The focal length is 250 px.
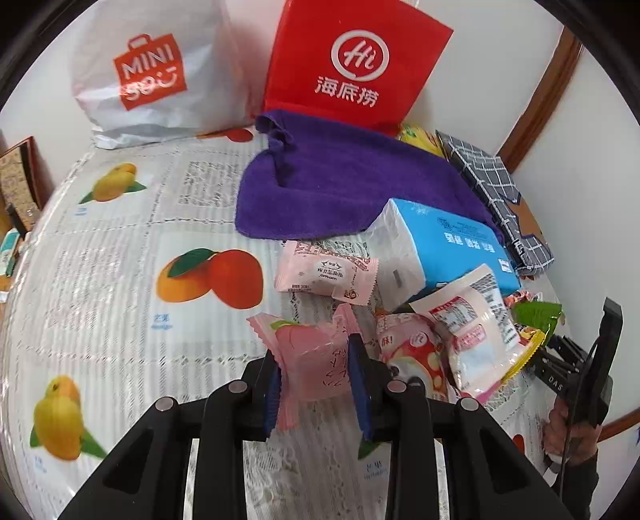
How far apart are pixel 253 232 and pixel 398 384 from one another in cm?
16.7

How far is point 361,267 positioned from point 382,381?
12.6 cm

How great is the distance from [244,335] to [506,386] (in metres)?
0.264

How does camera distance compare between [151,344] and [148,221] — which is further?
[148,221]

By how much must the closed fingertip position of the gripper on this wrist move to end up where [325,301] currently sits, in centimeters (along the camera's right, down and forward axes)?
(0.8, -1.7, 5.9)

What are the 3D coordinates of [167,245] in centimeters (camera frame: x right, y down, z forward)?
(-12.2, -2.7, 17.4)

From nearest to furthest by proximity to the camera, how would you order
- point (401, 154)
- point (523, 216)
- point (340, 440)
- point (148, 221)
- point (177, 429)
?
point (177, 429), point (340, 440), point (148, 221), point (401, 154), point (523, 216)

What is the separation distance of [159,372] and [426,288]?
18.6cm

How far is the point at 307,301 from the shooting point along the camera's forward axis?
7.28 inches

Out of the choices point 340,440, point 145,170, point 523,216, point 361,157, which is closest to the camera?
point 340,440

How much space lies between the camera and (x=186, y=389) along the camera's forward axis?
4.96 inches

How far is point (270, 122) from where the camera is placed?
277 mm

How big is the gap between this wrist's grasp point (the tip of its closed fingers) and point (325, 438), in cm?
6.6

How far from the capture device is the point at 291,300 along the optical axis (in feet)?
0.596

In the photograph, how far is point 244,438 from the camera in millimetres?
63

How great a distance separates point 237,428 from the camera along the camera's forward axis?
6.0 centimetres

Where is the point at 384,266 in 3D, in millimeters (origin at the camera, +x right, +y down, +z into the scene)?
(59, -10, 204)

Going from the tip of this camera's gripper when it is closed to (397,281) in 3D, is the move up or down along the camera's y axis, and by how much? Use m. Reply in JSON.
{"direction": "up", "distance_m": 0.032}

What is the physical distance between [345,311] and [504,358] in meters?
0.108

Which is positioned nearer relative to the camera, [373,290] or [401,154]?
[373,290]

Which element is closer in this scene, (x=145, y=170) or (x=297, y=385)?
(x=297, y=385)

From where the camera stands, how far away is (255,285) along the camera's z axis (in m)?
0.180

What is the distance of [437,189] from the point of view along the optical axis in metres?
0.357

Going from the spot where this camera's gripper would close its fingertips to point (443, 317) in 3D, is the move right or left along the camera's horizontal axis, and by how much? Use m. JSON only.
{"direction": "right", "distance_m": 0.073}

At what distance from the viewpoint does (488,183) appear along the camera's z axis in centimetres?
42.7

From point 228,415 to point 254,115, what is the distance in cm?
40.6

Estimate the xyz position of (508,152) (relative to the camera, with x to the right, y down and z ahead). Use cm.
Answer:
(58.5, -38.1, 49.9)
